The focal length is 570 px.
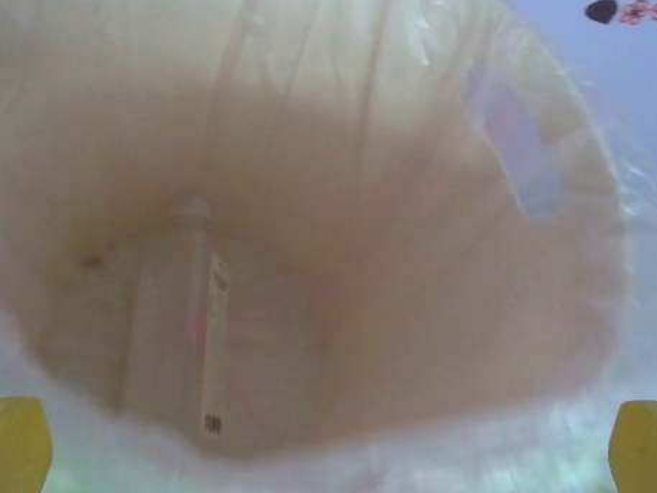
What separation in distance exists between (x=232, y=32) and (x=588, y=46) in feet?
0.92

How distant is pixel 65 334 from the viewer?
40.4cm

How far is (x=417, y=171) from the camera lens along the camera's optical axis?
1.117ft

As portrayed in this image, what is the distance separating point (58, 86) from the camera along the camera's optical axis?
257 mm

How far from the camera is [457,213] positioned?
1.050 ft

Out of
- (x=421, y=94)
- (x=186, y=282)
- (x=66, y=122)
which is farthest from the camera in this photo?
(x=186, y=282)

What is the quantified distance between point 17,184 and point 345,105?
0.19 m

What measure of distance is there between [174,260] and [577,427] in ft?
1.08

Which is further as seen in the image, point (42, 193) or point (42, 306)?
point (42, 306)

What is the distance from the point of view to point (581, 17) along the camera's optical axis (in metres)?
0.40

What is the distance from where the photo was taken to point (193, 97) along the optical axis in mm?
344

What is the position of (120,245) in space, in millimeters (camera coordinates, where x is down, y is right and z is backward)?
(-1, -162, -436)

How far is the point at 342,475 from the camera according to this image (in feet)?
0.46

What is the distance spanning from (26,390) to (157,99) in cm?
23.9

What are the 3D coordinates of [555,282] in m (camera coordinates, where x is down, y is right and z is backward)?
(0.015, 0.097, -0.243)

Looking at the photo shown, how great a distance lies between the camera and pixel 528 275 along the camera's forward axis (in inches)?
10.37

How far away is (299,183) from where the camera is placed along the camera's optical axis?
40.7 centimetres

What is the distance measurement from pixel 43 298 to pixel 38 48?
211 mm

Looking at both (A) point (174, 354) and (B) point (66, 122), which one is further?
(A) point (174, 354)

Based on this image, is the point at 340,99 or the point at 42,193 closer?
the point at 42,193

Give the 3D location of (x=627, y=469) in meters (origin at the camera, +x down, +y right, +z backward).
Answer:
(0.035, 0.047, -0.091)

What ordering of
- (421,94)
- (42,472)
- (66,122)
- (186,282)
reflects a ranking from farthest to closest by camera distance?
(186,282), (421,94), (66,122), (42,472)

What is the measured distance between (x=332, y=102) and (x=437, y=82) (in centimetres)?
7.2
